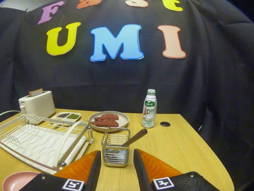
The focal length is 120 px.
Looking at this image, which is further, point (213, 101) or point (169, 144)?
point (213, 101)

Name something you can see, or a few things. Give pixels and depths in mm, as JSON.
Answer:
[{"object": "table", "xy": [187, 151], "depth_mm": 334}]

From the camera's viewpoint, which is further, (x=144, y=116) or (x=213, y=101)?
(x=213, y=101)

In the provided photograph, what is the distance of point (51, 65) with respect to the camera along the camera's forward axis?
0.70 meters

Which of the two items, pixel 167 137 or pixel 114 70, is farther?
pixel 114 70

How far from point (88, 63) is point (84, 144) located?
569 millimetres

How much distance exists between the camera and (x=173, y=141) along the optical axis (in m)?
0.41

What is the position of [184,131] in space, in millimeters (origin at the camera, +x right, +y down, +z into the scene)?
(276, 188, 480)

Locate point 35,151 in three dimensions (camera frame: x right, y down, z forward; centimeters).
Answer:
(-31.7, 21.6, 26.9)

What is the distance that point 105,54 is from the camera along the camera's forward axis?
2.271 feet

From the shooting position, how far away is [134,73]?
70.8cm

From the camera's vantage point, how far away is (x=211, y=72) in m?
0.64

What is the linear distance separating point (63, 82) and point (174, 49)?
0.79m

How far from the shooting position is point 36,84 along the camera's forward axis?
0.73 m

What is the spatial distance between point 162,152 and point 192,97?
539mm

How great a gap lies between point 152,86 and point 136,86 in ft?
0.32

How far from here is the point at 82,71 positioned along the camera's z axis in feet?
2.34

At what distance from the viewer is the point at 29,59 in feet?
2.23
